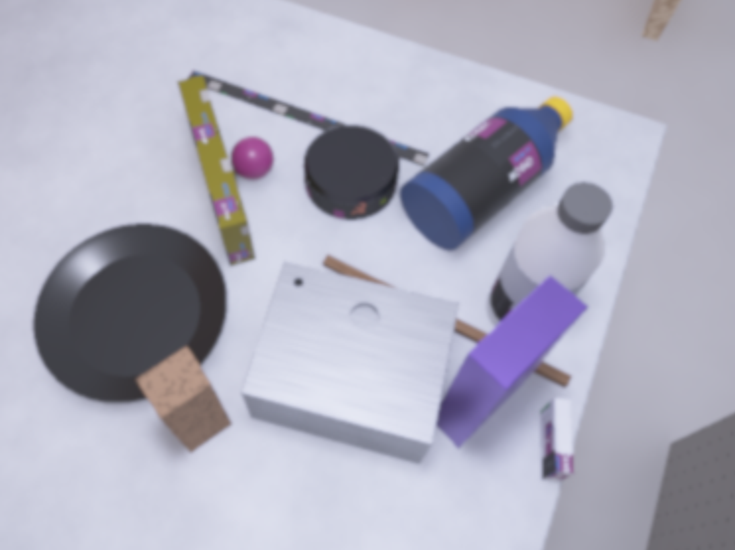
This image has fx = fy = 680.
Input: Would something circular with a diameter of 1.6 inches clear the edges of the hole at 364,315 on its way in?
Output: No.
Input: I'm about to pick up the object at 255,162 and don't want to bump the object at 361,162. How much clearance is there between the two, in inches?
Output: 1.1
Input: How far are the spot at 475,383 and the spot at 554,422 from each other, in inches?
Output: 4.6
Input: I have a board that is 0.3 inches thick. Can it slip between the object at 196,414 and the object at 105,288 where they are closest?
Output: Yes.
